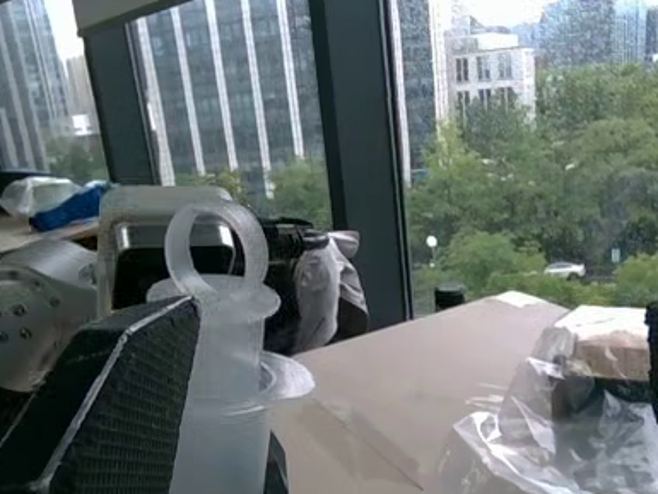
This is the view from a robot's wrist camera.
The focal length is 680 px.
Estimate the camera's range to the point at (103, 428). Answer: 2.7 in.
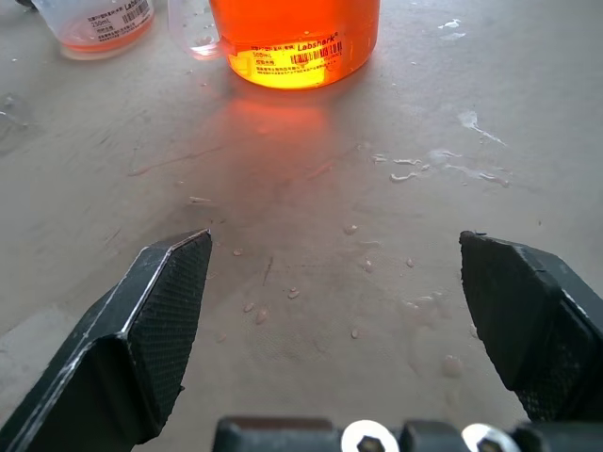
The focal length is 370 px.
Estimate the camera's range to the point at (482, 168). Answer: 6.9 in.
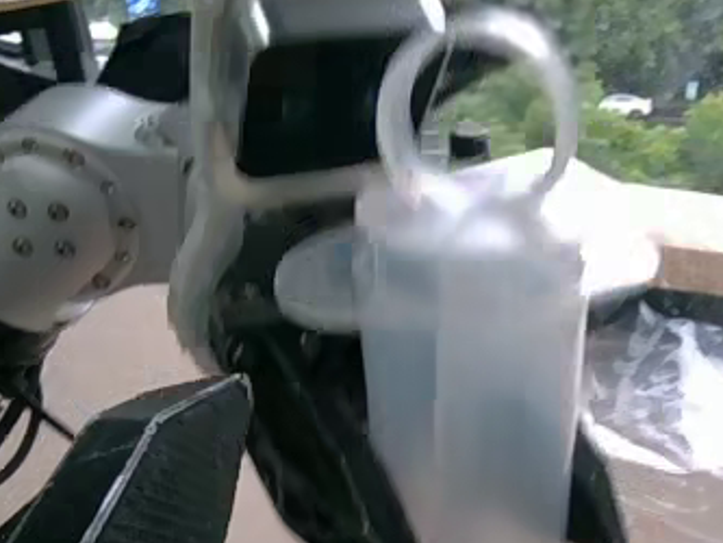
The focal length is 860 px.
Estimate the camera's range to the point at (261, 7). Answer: 6.3 in.
